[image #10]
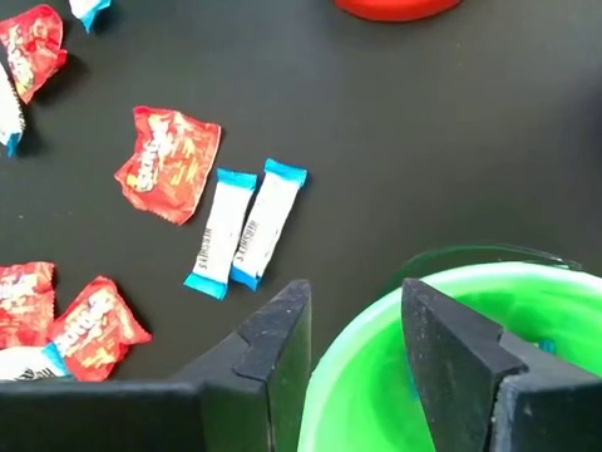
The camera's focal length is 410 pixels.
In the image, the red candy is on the left.
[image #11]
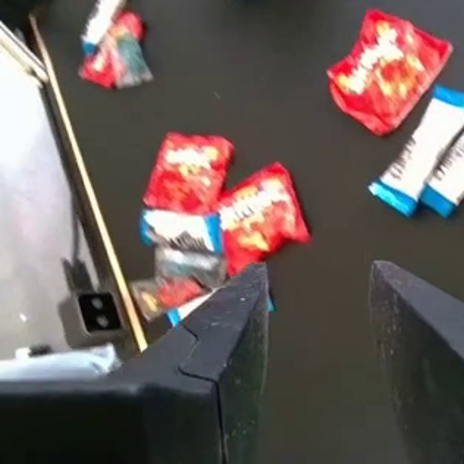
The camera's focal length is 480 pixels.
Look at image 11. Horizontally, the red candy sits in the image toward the right.
